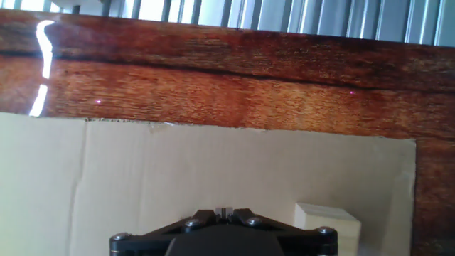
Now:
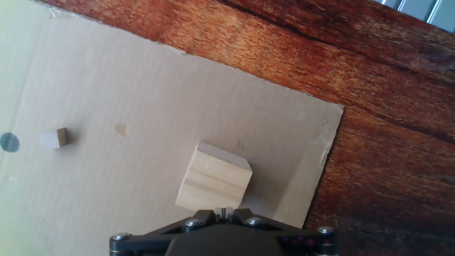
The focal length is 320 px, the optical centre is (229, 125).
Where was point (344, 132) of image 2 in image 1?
[422, 162]
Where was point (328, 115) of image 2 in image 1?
[403, 151]
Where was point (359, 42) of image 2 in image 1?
[411, 81]
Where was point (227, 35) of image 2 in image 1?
[295, 105]
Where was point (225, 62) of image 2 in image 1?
[300, 128]
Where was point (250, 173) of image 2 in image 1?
[358, 223]
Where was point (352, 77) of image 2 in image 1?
[414, 112]
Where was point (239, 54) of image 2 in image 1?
[310, 118]
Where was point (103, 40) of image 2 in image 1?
[196, 137]
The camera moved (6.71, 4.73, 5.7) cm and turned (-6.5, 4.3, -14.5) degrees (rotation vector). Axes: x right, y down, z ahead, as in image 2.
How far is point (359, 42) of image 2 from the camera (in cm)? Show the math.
Match in image 1: (411, 81)
Lens distortion: small
Corrected for the turn = (411, 81) rotated by (6.5, -4.3, 14.5) degrees = (392, 89)
Disparity in y = 89 − 42 = 47 px
Pixels from centre = 89 − 125 = -36 px
Depth = (focal length × move down − pixels from centre × move ahead) ÷ disparity = (320 × 4.73 − (-36) × 5.7) ÷ 47 = (1513.6 − (-205.2)) ÷ 47 = 1718.8 ÷ 47 = 36.6 cm
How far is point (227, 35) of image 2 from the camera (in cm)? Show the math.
Match in image 1: (295, 105)
Lens distortion: small
Corrected for the turn = (295, 105) rotated by (6.5, -4.3, 14.5) degrees = (279, 83)
Disparity in x = 279 − 227 = 52 px
Pixels from centre = 279 − 229 = 50 px
Depth = (focal length × move right − pixels from centre × move ahead) ÷ disparity = (320 × 6.71 − 50 × 5.7) ÷ 52 = (2147.2 − 285) ÷ 52 = 1862.2 ÷ 52 = 35.8 cm
